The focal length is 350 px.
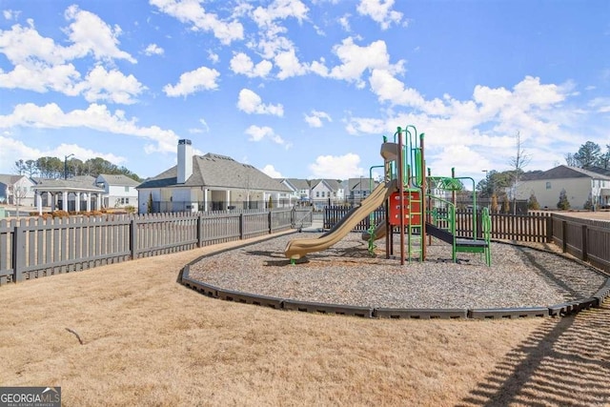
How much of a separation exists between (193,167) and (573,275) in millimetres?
30998

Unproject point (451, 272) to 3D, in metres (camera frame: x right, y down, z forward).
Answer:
(3.29, 1.54, 7.90)

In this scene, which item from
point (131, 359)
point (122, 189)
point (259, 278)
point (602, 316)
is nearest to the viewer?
point (131, 359)

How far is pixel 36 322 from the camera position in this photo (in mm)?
4875

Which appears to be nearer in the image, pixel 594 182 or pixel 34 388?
pixel 34 388

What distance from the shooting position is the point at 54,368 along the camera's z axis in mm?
3531

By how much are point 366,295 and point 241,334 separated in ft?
7.83

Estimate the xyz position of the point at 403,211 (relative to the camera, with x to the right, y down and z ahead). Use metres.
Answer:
(2.56, 0.20, 9.13)

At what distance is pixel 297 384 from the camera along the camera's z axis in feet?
10.4

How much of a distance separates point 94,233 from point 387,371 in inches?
334

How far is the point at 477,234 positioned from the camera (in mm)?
14836

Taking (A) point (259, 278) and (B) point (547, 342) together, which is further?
(A) point (259, 278)

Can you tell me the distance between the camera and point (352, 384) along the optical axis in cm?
317

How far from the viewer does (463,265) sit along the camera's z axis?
870 centimetres

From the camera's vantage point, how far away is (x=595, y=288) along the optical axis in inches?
253

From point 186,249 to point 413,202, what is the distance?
310 inches

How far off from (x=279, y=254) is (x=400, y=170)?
4366 millimetres

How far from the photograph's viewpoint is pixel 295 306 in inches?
212

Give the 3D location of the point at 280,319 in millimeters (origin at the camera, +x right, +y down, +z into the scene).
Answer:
(-340, 1629, 4926)

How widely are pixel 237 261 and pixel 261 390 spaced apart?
253 inches

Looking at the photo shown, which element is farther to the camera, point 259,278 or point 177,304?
point 259,278

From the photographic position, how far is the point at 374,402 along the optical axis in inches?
114

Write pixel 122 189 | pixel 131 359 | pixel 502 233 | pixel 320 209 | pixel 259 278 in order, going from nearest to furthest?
pixel 131 359 < pixel 259 278 < pixel 502 233 < pixel 320 209 < pixel 122 189
